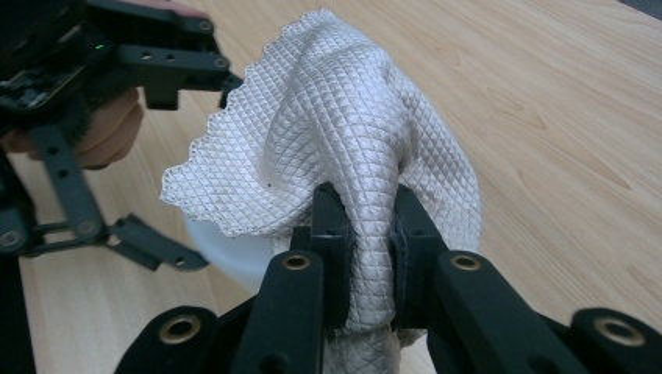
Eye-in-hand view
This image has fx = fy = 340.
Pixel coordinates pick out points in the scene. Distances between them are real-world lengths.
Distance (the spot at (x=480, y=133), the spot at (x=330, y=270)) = 24.7 centimetres
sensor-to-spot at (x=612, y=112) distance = 27.8 centimetres
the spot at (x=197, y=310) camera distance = 6.1 centimetres
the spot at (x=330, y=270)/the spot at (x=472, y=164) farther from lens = The spot at (x=472, y=164)
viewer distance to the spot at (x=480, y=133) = 28.2 centimetres
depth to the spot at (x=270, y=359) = 4.8 centimetres
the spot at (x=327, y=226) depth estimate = 8.1 centimetres
